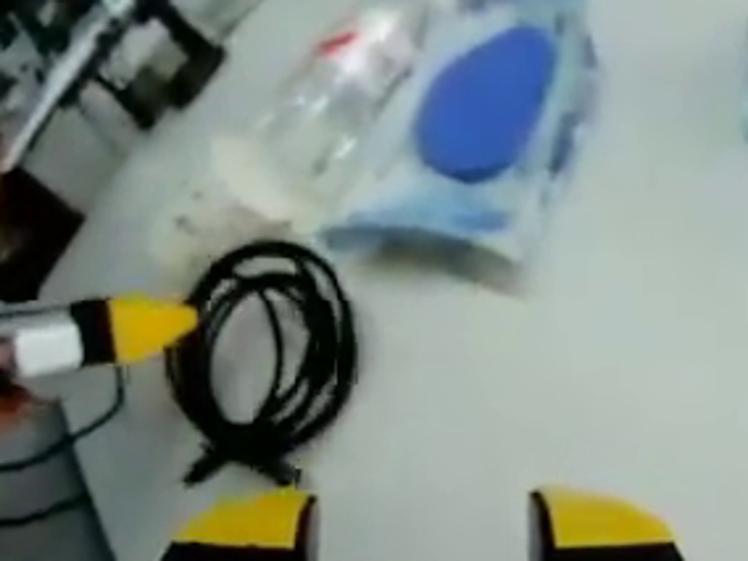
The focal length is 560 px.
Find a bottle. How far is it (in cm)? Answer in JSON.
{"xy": [312, 133], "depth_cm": 33.2}
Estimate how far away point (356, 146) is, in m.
0.35
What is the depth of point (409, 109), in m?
0.32
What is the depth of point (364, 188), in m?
0.29
